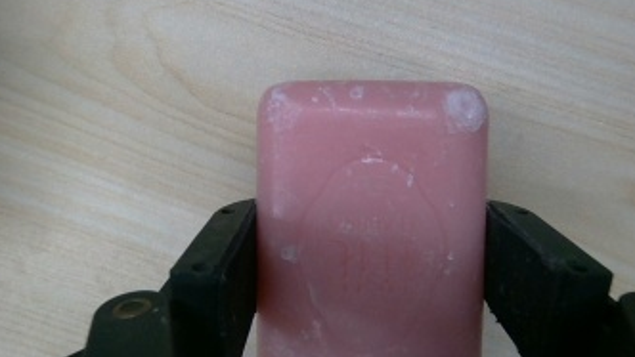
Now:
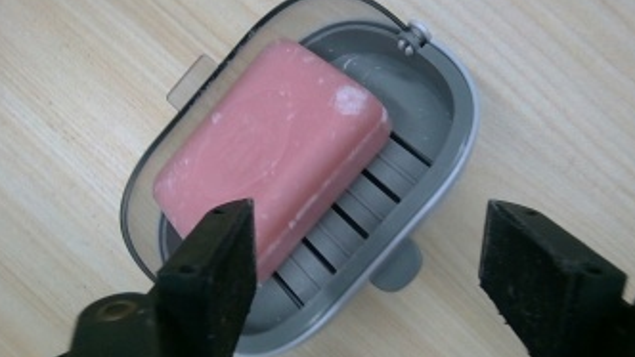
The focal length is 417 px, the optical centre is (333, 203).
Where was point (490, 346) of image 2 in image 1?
[137, 184]
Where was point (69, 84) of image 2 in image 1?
out of view
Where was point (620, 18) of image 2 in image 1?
out of view
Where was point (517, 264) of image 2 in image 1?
on the gripper
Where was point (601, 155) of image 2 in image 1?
out of view
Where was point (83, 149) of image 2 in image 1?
out of view
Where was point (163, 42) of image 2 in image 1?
out of view
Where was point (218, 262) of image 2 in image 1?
on the gripper
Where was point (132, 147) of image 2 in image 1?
out of view
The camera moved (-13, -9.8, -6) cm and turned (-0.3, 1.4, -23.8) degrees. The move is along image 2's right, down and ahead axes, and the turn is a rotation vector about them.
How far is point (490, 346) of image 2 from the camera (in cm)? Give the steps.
Match in image 1: (137, 184)
Lens distortion: small
With the camera's turn undone = (137, 184) rotated by (0.3, -1.4, 23.8) degrees = (150, 101)
Disparity in x = 150 - 490 = -340 px
Pixels from centre = 150 - 333 = -183 px
Depth = (focal length · move right - pixels from centre · move ahead) / disparity = (417 · (-13) - (-183) · (-6)) / (-340) = (-5421 - 1098) / (-340) = -6519 / (-340) = 19.2 cm
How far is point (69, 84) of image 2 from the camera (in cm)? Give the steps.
Match in image 1: out of view, so can't triangulate
Depth by eye ≈ 19.5 cm
